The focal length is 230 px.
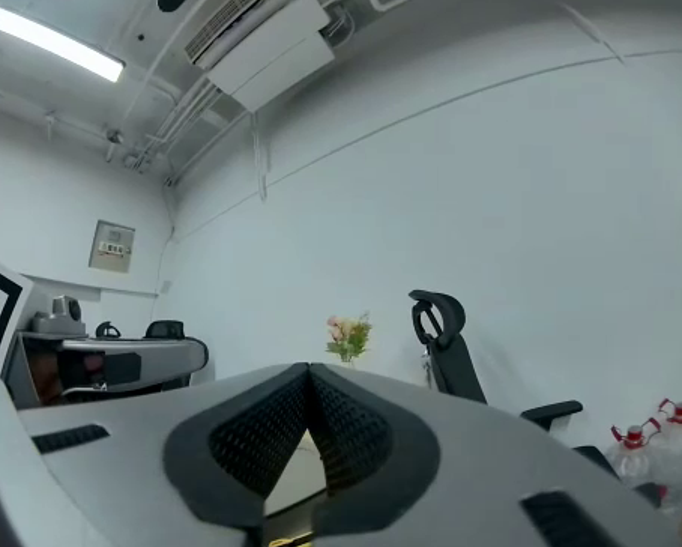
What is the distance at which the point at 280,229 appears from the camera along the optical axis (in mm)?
1489

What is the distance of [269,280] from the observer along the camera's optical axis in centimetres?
146.7

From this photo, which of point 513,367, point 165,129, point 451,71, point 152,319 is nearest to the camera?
point 513,367

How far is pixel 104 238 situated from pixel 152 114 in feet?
4.904

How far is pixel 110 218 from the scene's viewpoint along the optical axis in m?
1.787

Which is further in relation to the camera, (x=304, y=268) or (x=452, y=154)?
(x=304, y=268)

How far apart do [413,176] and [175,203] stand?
9.900 ft

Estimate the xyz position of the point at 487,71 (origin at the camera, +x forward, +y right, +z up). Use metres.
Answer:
(0.933, 0.900, 1.144)

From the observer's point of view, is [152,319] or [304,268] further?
[152,319]

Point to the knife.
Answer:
[290,543]

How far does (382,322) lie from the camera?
3.567 feet

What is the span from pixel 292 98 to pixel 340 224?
1.437m

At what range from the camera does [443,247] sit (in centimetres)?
99.7

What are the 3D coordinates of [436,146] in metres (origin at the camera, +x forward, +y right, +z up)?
(1.056, 0.514, 0.651)

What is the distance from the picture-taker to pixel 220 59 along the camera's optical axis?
111.9cm

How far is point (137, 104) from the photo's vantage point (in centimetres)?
142.3

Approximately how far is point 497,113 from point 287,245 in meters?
1.435

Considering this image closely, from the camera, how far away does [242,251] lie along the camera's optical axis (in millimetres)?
1646
